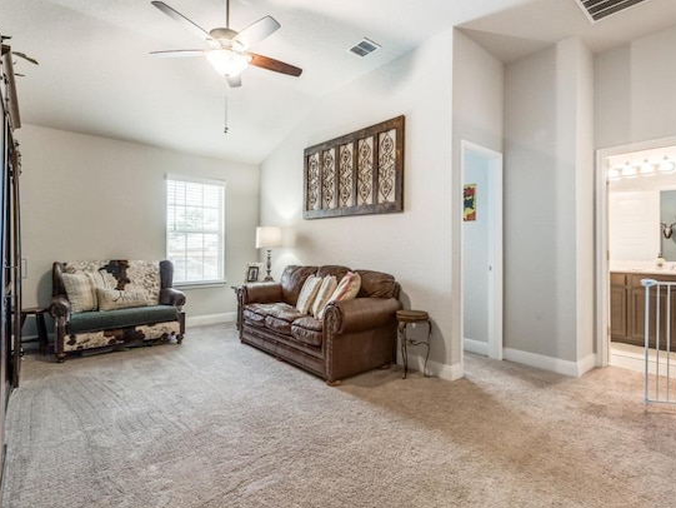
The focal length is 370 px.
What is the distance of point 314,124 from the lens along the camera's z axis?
206 inches

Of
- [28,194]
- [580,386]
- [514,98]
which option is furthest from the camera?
[28,194]

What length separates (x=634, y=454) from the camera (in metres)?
2.12

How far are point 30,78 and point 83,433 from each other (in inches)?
149

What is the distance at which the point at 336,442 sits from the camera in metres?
2.34

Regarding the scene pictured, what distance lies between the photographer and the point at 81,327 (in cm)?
420

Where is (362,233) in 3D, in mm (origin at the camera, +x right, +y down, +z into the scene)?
(305, -246, 4383)

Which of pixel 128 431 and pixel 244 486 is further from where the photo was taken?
pixel 128 431

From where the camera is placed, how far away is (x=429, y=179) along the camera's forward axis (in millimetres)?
3630

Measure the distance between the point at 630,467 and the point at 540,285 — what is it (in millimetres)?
2044

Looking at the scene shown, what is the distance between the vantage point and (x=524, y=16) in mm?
3225

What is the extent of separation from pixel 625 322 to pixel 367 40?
177 inches

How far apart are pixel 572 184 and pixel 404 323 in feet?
7.07

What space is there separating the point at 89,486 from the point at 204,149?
488 cm

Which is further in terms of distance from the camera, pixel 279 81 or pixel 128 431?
pixel 279 81

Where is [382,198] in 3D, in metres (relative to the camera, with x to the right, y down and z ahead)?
(0.51, -0.62, 4.10)

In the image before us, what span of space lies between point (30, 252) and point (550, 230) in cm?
606

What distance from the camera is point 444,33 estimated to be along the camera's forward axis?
3493mm

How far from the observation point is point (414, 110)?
3.79m

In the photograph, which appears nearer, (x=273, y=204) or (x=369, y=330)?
(x=369, y=330)

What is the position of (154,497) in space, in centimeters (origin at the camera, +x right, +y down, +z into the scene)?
(-88, 117, 185)

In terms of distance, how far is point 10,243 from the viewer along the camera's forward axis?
9.48 feet

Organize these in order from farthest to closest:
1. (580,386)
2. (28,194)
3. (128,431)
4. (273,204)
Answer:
(273,204), (28,194), (580,386), (128,431)
